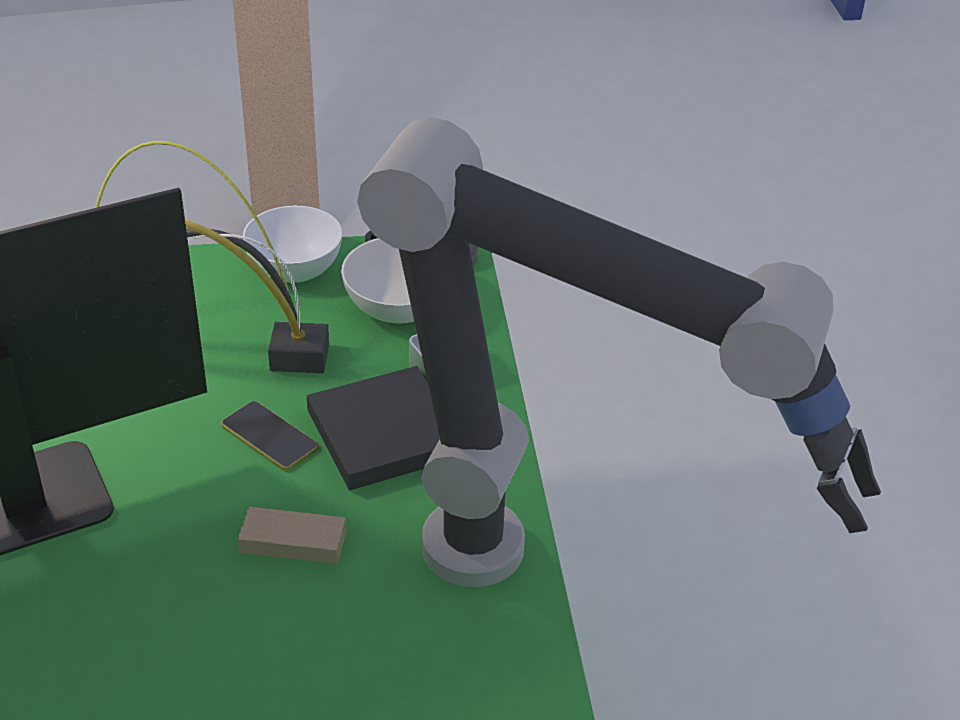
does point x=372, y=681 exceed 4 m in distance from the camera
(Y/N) N.
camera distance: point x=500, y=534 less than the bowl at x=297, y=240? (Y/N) Y.
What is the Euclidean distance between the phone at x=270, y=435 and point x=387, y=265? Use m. 0.42 m.
